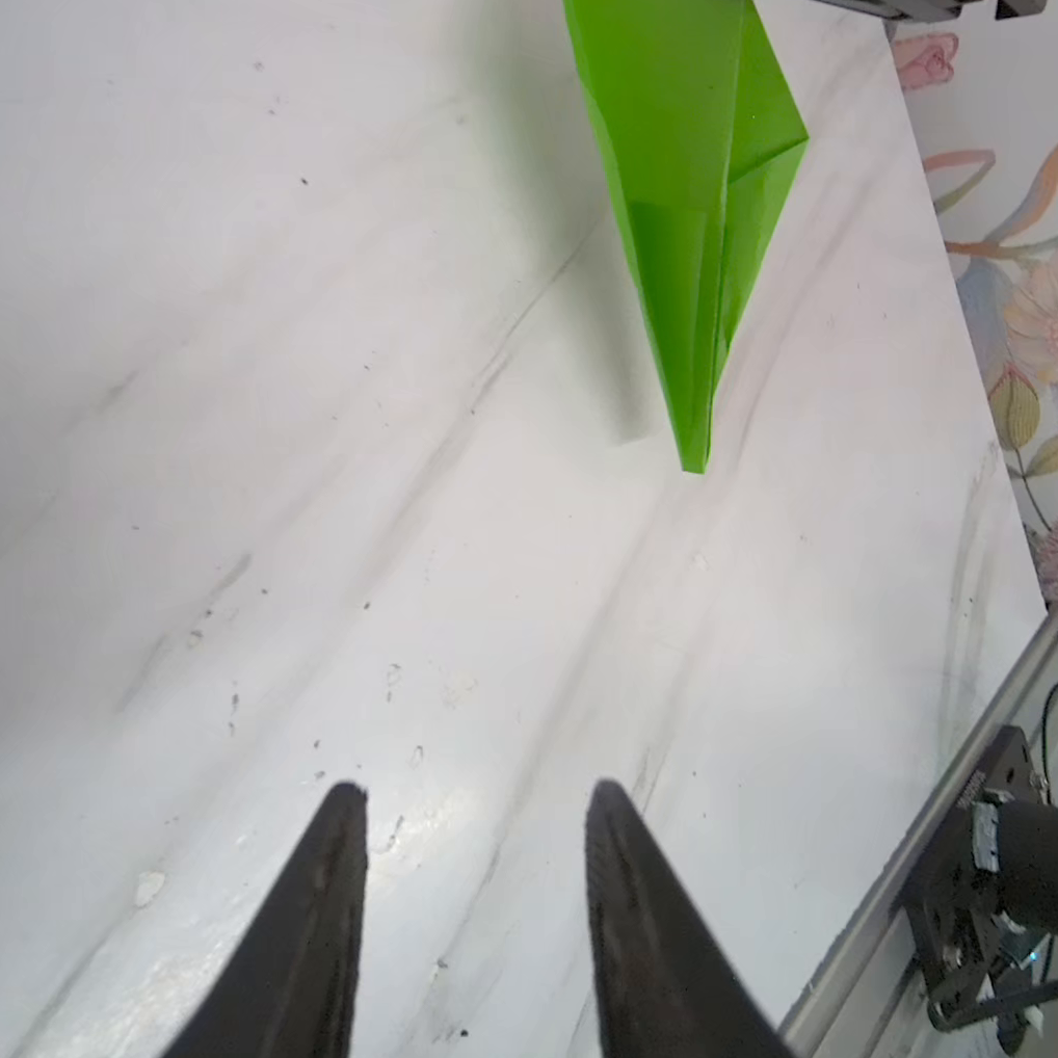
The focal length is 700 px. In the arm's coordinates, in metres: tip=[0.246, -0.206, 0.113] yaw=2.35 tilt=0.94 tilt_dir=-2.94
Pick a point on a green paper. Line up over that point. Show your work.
Green paper: at (699, 131)
Where the gripper would land: (221, 748)
Error right in the picture ≈ 0.135 m
Error up in the picture ≈ 0.189 m
Picture right, in the arm's axes = (cos(yaw), sin(yaw)) = (cos(2.35), sin(2.35)) = (-0.703, 0.711)
Picture up, in the arm's axes = (-sin(yaw), cos(yaw)) = (-0.711, -0.703)
Move = error right · picture right + error up · picture up = 0.135 · (-0.703, 0.711) + 0.189 · (-0.711, -0.703) = (-0.229, -0.037) m
Goal = tip + move = (0.246, -0.206) + (-0.229, -0.037) = (0.017, -0.243) m
Length of the move = √((-0.229)² + (-0.037)²) = 0.232 m
Lined up to begin with (within 0.02 m)? 0.232 ≥ 0.02, so no
